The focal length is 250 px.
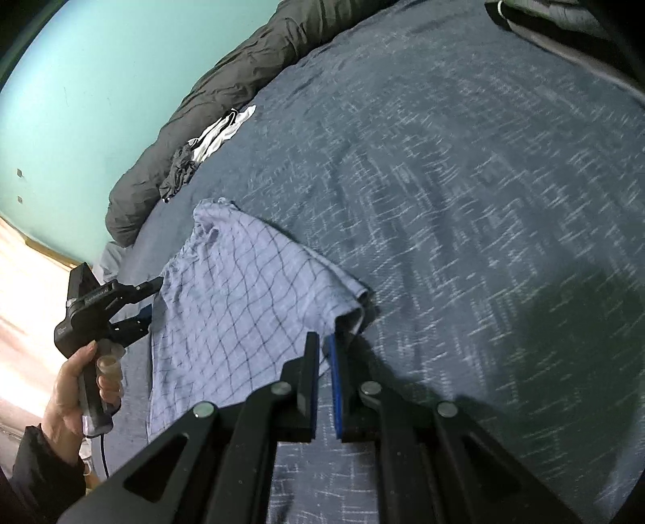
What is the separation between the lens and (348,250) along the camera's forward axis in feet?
0.474

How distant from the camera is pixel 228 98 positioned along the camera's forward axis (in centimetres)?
55.2

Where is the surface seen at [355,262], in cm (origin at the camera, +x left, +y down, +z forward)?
(-1.8, -0.9, 13.8)

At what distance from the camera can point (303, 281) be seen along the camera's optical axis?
0.485 feet

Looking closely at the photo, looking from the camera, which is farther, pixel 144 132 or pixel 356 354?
pixel 144 132

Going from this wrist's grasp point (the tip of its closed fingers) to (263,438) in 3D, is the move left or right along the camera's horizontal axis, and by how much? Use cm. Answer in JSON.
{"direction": "left", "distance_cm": 1.7}

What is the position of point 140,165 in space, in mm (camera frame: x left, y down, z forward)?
(726, -451, 716)

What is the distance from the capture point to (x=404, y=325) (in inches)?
4.26

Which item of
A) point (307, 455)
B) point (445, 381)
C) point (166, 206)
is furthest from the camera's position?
point (166, 206)

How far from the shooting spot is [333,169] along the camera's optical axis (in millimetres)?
184

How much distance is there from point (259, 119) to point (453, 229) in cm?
44.9

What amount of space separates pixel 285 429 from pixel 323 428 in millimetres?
56

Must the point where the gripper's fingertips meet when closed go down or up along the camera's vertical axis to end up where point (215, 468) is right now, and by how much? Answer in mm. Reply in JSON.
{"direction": "down", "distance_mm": 20}

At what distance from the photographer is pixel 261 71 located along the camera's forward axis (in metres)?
0.498

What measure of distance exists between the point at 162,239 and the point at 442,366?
59.4 cm

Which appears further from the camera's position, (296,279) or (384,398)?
(296,279)

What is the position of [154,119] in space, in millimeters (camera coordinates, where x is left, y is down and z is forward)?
(728, -681, 720)

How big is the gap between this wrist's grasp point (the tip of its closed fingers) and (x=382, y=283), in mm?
45

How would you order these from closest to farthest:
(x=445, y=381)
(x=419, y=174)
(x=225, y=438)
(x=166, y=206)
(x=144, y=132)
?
(x=225, y=438), (x=445, y=381), (x=419, y=174), (x=166, y=206), (x=144, y=132)

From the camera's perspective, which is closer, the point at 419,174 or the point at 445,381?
the point at 445,381

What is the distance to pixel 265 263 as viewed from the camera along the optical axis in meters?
0.178

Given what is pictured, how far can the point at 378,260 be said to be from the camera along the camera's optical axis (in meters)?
0.129

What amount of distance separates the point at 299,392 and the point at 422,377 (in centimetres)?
5.1

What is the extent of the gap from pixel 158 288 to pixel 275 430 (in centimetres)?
29.1

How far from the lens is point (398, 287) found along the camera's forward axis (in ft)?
0.385

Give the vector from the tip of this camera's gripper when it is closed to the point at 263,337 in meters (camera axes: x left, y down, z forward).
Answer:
(0.041, 0.002, 0.027)

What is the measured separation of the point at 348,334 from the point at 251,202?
0.618 feet
